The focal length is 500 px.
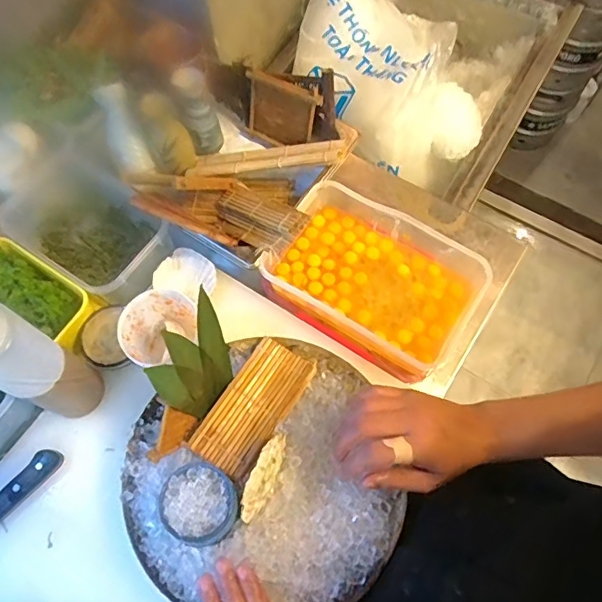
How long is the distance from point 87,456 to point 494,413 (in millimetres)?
444

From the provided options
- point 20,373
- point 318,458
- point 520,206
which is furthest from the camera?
point 520,206

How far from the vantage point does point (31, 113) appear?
27.15 inches

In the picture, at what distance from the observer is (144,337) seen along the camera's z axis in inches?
23.82

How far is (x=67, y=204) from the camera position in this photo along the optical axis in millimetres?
714

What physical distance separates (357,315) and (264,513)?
254 millimetres

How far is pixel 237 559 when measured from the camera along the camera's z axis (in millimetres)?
469

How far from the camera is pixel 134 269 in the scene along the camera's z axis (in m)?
0.621

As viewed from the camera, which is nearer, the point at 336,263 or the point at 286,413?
the point at 286,413

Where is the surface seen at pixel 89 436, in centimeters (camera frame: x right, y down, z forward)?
(-24.6, 15.7, 58.6)

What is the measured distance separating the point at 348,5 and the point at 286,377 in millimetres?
636

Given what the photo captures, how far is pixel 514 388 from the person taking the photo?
1382mm

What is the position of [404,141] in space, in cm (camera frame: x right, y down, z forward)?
(16.7, -25.7, 81.2)

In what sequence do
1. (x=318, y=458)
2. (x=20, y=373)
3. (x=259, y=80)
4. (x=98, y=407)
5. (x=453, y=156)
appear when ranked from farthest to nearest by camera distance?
(x=453, y=156), (x=259, y=80), (x=98, y=407), (x=318, y=458), (x=20, y=373)

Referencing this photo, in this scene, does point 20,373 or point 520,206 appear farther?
point 520,206

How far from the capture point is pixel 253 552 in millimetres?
473

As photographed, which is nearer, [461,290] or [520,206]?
[461,290]

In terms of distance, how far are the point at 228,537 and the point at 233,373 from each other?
0.533ft

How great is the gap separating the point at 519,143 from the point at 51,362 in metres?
1.560

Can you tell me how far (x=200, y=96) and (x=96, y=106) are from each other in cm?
14.5

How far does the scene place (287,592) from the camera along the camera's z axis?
0.465 m

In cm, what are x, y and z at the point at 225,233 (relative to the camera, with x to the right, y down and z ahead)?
(-9.9, -8.9, 66.3)

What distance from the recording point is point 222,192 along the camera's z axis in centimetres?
68.0
